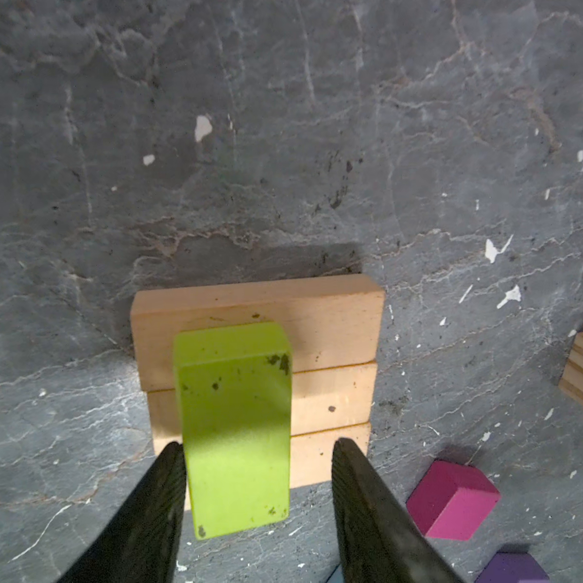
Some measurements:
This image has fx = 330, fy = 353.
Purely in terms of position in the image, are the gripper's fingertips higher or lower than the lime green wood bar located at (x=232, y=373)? lower
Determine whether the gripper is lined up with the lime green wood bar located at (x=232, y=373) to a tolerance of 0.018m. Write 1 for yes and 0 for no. 0
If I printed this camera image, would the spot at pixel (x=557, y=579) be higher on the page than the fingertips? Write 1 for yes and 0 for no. 0
